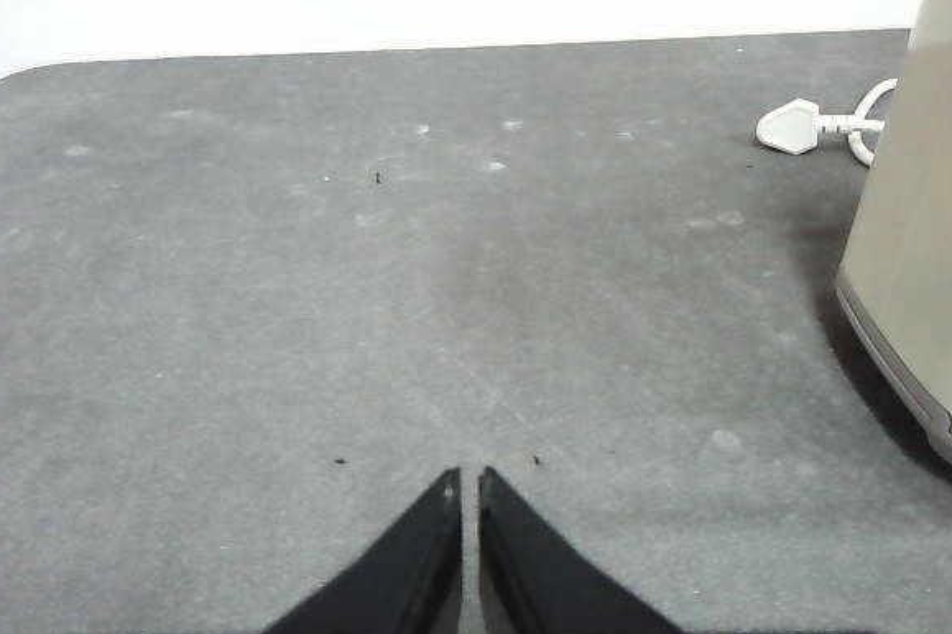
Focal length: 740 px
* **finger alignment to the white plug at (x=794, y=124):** 210 mm to the right; 34 mm up.
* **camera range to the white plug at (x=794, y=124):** 485 mm.
